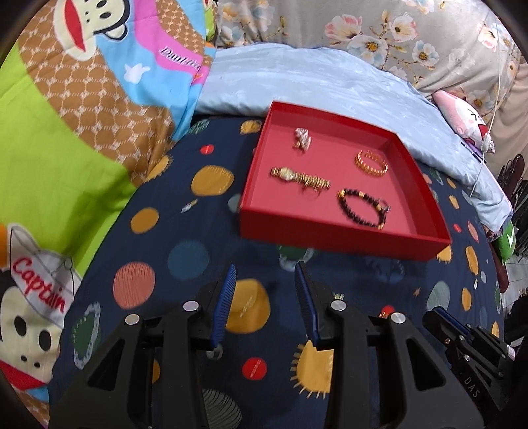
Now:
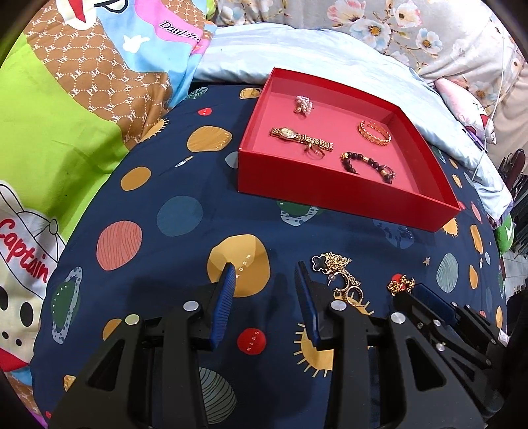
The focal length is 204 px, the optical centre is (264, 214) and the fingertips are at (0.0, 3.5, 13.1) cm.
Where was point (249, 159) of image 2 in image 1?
[250, 214]
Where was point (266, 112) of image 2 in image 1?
[265, 149]
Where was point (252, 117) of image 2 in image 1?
[253, 163]
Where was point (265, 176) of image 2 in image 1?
[264, 227]
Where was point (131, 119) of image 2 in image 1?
[136, 158]
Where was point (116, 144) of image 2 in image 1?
[124, 183]
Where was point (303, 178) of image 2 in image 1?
[299, 228]
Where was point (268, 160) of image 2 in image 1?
[267, 215]
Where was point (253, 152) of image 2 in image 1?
[254, 209]
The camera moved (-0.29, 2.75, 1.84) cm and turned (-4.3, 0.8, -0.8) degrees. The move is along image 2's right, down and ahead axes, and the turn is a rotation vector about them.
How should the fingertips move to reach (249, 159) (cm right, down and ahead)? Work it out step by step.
In image 1: (250, 214)
Lens distortion: small
Corrected for the turn = (250, 214) rotated by (4.3, -0.8, 0.8) degrees = (247, 198)
Parallax in y = 198 - 159 = 39 px
Pixels from centre = 198 - 214 = -16 px
Depth = (focal length * move down - pixels from centre * move ahead) / parallax = (204 * 2.75 - (-16) * 1.84) / 39 = (561 - (-29.44)) / 39 = 590.44 / 39 = 15.1 cm
Right of the camera = (x - centre x) * depth / focal length = (249 - 264) * 15.1 / 204 = -1.1 cm
Down from the camera = (y - centre y) * depth / focal length = (159 - 214) * 15.1 / 204 = -4.1 cm
From the fingertips = (right, down, depth) - fingertips = (-1.1, -4.1, 15.1) - (0.0, 3.5, 13.1) = (-1.1, -7.6, 2.0) cm
Between the fingers? no
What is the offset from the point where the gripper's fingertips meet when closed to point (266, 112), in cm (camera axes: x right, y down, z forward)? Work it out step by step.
In image 1: (265, 149)
Lens distortion: too large to triangulate
Estimated depth ≈ 26.1 cm
Right of the camera ≈ 0.3 cm
Down from the camera ≈ -14.3 cm
From the fingertips = (right, down, depth) - fingertips = (0.3, -14.3, 26.1) - (0.0, 3.5, 13.1) = (0.3, -17.8, 13.0) cm
Between the fingers? no
